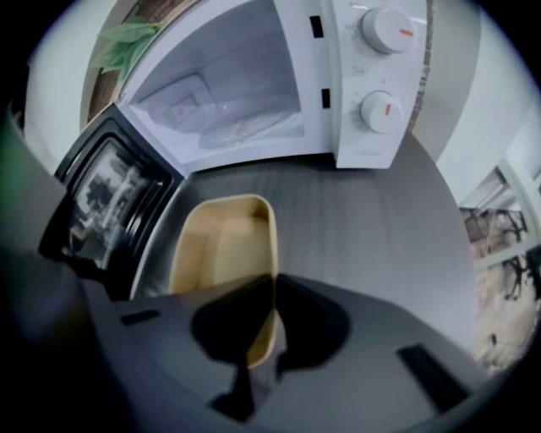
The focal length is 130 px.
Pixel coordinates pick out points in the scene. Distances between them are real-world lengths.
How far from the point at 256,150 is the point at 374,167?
18.5cm

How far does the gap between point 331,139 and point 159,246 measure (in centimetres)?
36.4

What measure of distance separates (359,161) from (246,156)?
0.183 meters

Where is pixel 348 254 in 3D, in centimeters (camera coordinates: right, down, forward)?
(8.1, 4.4, 12.1)

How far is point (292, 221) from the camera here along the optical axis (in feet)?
0.526

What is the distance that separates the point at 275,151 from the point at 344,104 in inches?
4.99

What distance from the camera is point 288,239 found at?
0.151 m

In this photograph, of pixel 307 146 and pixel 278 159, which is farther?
pixel 278 159

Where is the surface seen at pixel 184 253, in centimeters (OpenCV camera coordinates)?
(-10.9, 4.9, 13.5)

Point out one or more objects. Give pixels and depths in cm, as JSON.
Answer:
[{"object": "grey counter", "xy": [388, 237], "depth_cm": 11.4}, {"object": "food container", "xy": [222, 246], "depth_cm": 16.0}]

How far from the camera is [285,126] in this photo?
0.630ft

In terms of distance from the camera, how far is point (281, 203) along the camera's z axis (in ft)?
0.585

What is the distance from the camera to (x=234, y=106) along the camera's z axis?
32.3 centimetres

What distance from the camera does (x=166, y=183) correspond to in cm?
23.7

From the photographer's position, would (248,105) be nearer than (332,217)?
No

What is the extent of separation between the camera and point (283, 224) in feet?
0.533

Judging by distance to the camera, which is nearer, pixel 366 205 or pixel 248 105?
pixel 366 205

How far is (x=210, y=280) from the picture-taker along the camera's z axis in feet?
0.473
